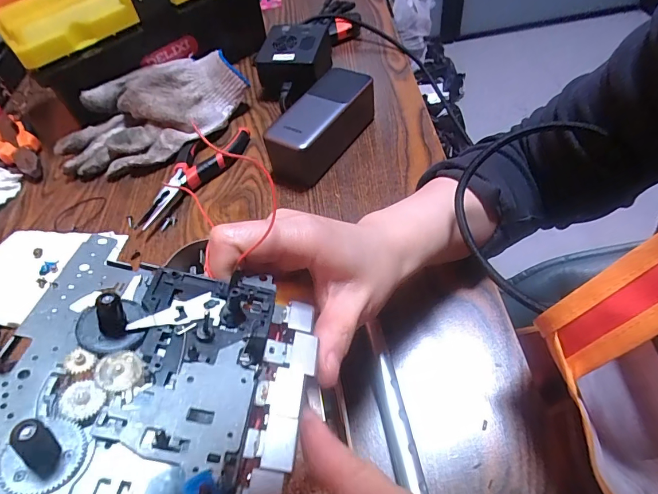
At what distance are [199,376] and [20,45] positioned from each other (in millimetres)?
447

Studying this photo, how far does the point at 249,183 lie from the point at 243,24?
0.27 meters

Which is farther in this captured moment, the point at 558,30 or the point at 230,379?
the point at 558,30

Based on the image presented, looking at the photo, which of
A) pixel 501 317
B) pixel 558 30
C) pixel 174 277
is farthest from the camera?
pixel 558 30

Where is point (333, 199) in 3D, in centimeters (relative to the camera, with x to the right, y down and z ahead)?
(0.4, -4.7, 39.6)

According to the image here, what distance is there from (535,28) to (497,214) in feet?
5.73

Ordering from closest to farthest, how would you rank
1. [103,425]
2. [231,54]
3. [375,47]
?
[103,425], [375,47], [231,54]

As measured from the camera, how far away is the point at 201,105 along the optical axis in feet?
1.52

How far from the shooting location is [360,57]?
1.780ft

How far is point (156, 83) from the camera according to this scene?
1.484 feet

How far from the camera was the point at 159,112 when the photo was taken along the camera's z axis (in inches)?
17.47

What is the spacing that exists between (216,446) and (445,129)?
1201mm

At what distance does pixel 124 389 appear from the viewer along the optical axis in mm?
128

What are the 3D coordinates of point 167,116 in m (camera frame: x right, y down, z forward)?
(-0.177, -0.143, 0.444)

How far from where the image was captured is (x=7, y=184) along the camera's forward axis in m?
0.45

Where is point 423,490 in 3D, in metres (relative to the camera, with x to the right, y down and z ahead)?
(0.054, 0.138, 0.230)

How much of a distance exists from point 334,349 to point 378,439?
137mm

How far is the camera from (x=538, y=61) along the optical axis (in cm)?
159.2

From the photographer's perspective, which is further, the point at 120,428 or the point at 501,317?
the point at 501,317

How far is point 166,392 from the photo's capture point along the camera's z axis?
0.13 m

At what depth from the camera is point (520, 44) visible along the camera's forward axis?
1.64m

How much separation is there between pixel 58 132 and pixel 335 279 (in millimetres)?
548

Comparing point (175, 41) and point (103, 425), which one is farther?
point (175, 41)
